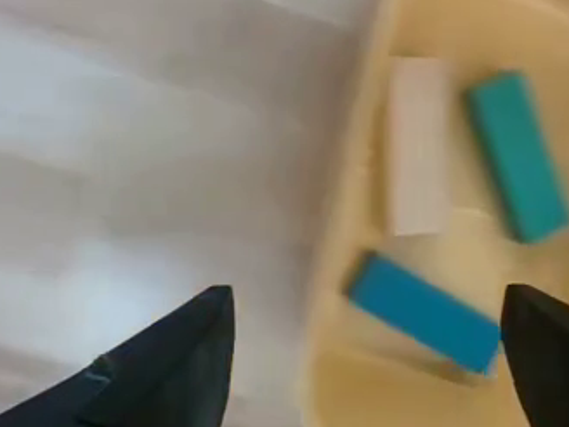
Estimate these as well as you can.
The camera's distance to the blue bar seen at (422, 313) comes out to 234 millimetres.
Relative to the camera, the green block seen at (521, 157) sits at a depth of 234 millimetres.
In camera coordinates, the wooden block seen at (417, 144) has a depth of 230 millimetres.
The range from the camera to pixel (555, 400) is 83 millimetres.
